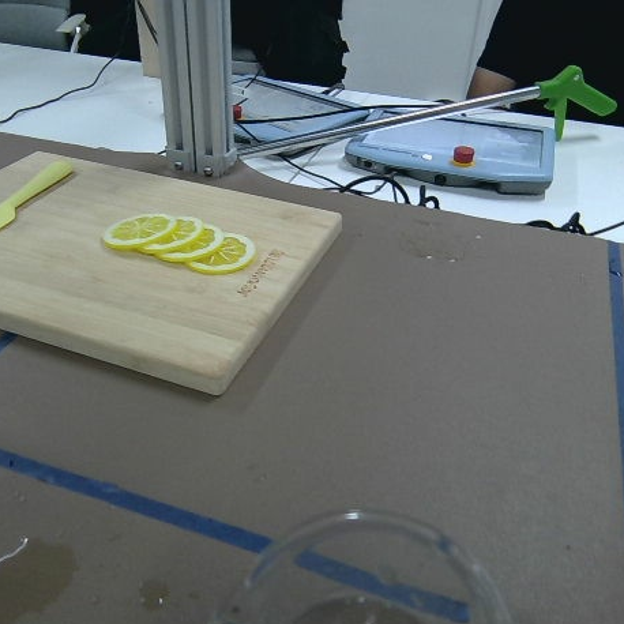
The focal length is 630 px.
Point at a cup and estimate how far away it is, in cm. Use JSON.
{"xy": [363, 579], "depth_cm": 28.4}
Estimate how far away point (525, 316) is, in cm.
46.9
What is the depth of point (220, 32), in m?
0.553
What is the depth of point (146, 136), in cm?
101.3
